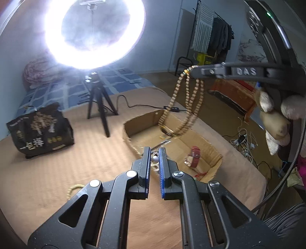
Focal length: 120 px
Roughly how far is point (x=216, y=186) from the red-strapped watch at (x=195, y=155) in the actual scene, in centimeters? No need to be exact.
around 22 cm

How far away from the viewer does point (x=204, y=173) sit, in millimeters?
around 283 mm

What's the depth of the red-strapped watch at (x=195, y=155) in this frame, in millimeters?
around 267 mm

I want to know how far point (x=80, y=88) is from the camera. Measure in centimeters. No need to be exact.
around 61 cm

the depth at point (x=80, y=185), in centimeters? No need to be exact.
around 22 cm

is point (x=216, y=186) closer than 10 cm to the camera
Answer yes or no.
yes

